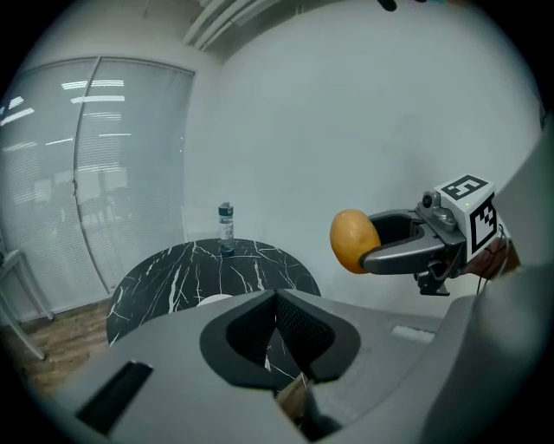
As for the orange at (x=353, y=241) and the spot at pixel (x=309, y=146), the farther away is the spot at pixel (x=309, y=146).
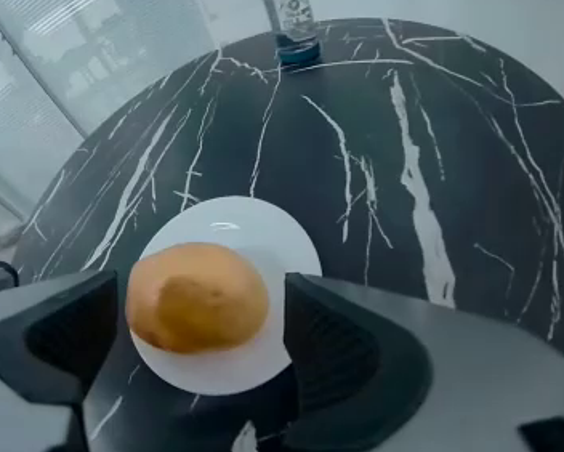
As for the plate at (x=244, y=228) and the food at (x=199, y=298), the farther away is the plate.
